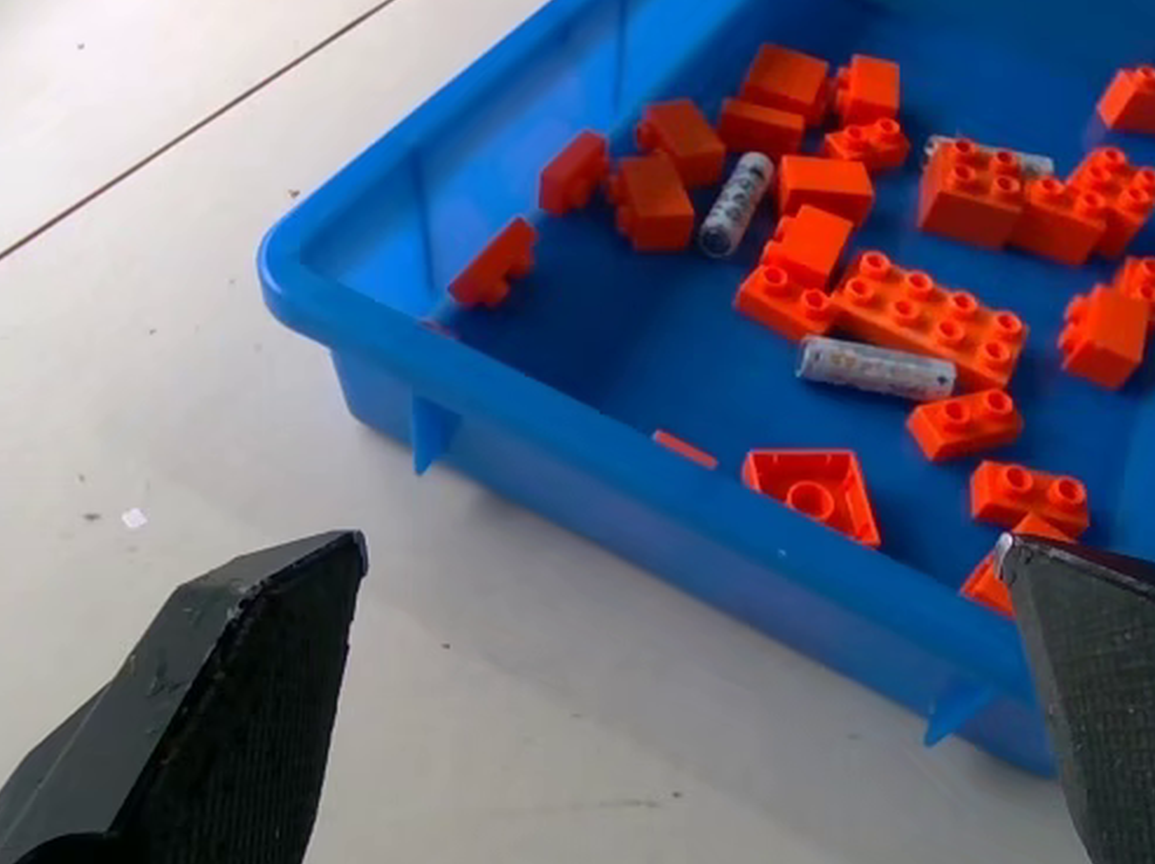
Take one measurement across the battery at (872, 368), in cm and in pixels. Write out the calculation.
Real span ~ 4.5 cm
Endpoints: (800, 355), (952, 384)
Span in the image = sqrt((952 - 800)**2 + (384 - 355)**2) = 155 px
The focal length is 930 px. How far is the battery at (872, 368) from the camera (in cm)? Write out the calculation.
Depth = focal length * real span / span in the image = 930 * 4.5 / 155 = 27.0 cm
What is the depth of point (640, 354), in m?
0.27
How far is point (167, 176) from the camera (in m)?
0.29
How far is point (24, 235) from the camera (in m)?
0.26
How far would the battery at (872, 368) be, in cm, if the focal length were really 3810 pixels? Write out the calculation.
Depth = focal length * real span / span in the image = 3810 * 4.5 / 155 = 110.6 cm
